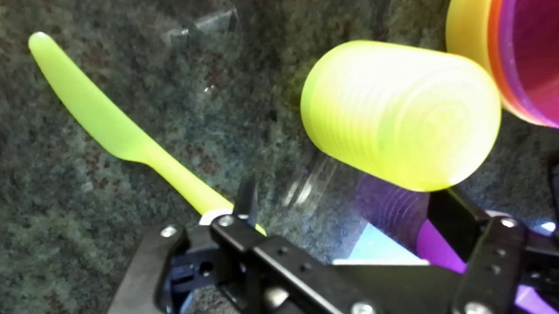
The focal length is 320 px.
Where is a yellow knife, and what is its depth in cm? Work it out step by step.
Position in the image: (131, 142)
Endpoints: (106, 150), (132, 121)
Size in pixels = √((132 − 106)² + (150 − 121)²) = 39 px
Real size ≈ 2.3 cm
Depth = focal length × real size ÷ size in pixels = 320 × 2.3 ÷ 39 = 18.9 cm
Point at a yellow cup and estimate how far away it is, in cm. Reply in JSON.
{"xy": [400, 115], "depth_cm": 12.3}
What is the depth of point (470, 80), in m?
0.12
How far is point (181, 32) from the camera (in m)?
0.17
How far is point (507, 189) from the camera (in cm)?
25.3
